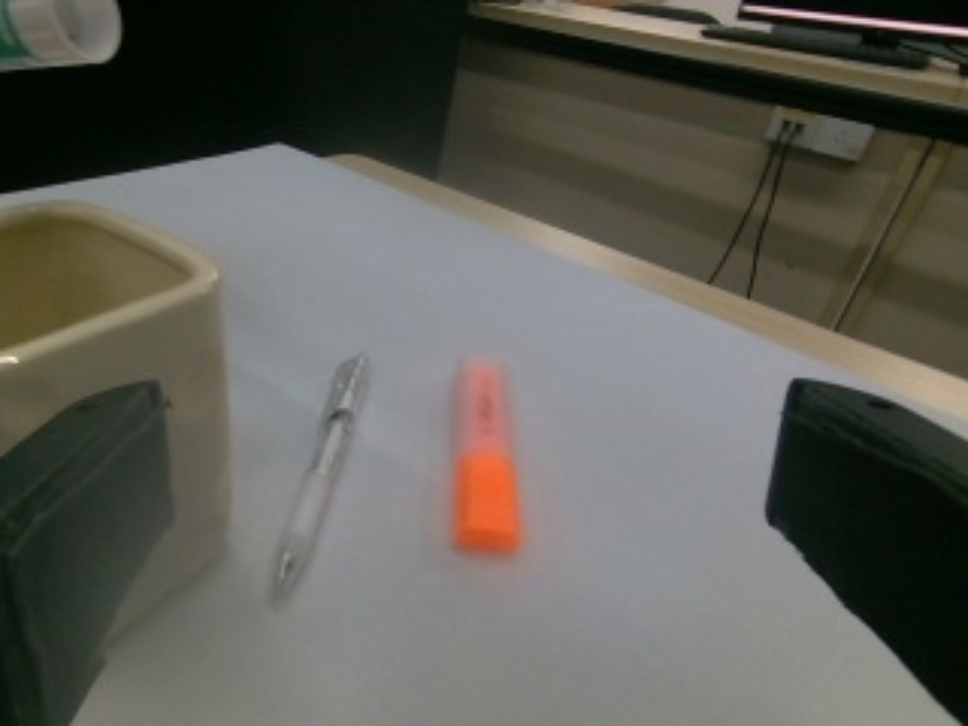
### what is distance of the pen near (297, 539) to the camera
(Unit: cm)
23 cm.

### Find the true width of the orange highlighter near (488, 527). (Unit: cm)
2 cm.

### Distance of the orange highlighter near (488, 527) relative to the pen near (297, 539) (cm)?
7 cm.

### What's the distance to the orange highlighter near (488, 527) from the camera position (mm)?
239 mm.

